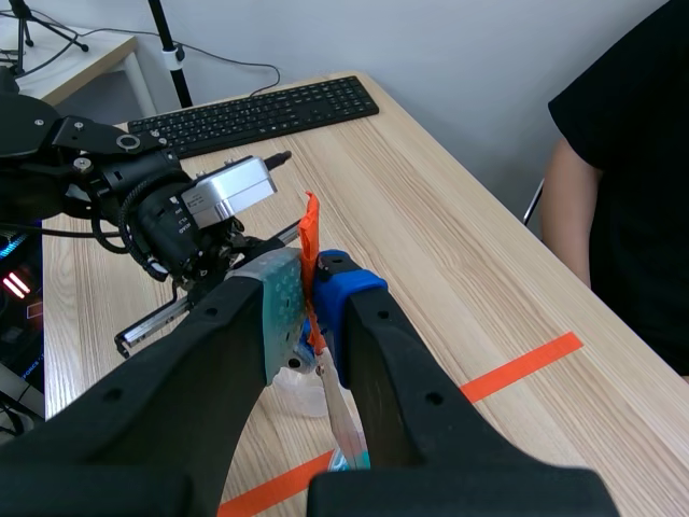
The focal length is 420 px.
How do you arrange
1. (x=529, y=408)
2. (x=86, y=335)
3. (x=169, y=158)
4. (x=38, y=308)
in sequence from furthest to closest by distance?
(x=38, y=308)
(x=86, y=335)
(x=529, y=408)
(x=169, y=158)

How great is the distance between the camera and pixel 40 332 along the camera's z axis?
1.039m

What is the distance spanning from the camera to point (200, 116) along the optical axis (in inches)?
28.81

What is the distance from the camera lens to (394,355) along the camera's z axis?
0.250 feet

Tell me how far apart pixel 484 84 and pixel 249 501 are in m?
0.800

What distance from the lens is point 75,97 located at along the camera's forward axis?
103.8 centimetres

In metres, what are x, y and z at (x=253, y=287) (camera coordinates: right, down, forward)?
(-0.023, 0.007, 0.099)

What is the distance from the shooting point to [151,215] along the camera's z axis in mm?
297

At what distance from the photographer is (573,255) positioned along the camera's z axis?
637mm

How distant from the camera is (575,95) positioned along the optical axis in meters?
0.635

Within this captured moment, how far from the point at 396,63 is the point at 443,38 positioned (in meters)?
0.101

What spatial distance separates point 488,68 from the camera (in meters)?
0.799

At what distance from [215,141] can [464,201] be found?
0.412 m

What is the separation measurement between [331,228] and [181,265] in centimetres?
31.1

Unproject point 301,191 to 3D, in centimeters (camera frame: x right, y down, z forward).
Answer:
(-7.4, -9.9, 63.7)

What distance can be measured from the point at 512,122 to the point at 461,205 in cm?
36.3

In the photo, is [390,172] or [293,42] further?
[293,42]

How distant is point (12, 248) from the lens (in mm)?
901

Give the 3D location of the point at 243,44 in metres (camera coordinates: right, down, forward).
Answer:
(-0.231, -0.458, 0.902)

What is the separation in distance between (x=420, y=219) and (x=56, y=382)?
479 mm

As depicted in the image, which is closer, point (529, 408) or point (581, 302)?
point (529, 408)

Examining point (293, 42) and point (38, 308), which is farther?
point (38, 308)

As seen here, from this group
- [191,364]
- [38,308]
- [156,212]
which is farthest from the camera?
[38,308]
